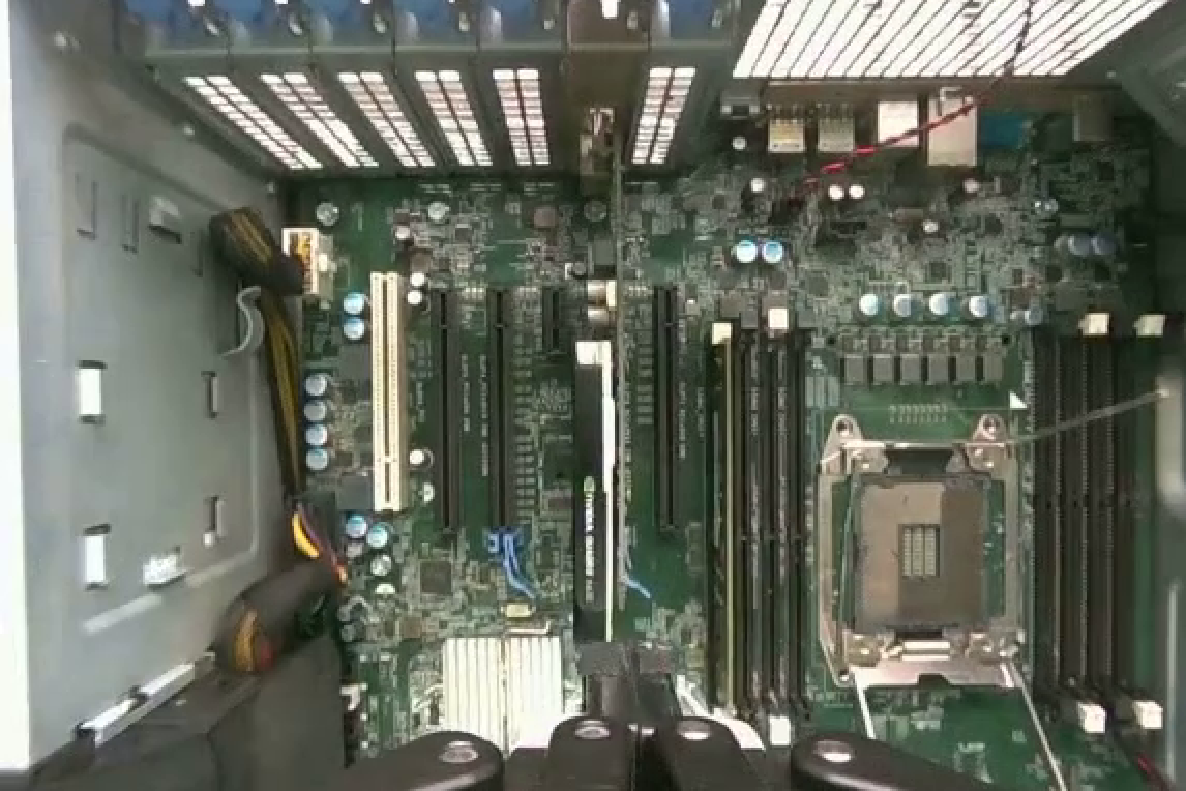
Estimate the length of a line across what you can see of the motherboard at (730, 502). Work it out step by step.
Actual size ~ 30.5 cm
Opposite edges: (342, 530), (1149, 472)
Size in pixels = sqrt((1149 - 342)**2 + (530 - 472)**2) = 809 px
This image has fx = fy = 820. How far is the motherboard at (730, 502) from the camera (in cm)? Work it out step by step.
Depth = focal length * actual size / size in pixels = 820 * 30.5 / 809 = 30.9 cm
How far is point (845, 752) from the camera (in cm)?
10.3
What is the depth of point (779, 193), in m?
0.303
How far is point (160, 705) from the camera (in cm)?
20.7
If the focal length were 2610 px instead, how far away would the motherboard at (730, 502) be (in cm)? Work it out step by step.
Depth = focal length * actual size / size in pixels = 2610 * 30.5 / 809 = 98.4 cm
